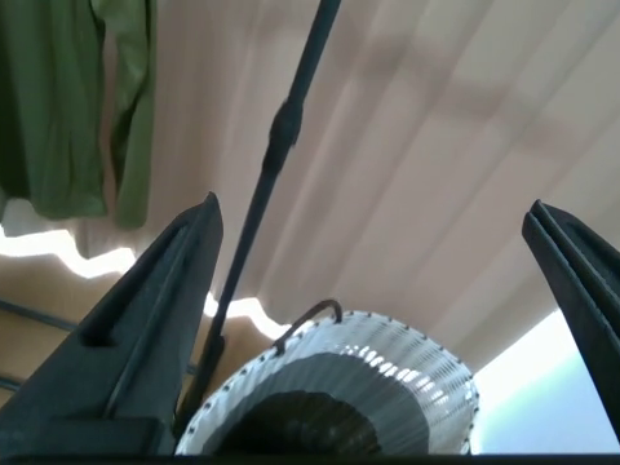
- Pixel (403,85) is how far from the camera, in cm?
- Around 66.3cm.
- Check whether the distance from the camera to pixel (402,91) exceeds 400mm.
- Yes.
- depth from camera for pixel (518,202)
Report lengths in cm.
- Around 77.8cm.
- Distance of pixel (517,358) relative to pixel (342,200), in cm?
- Around 56.7cm.
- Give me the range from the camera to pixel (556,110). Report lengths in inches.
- Around 25.4in.
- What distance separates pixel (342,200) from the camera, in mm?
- Around 838mm.
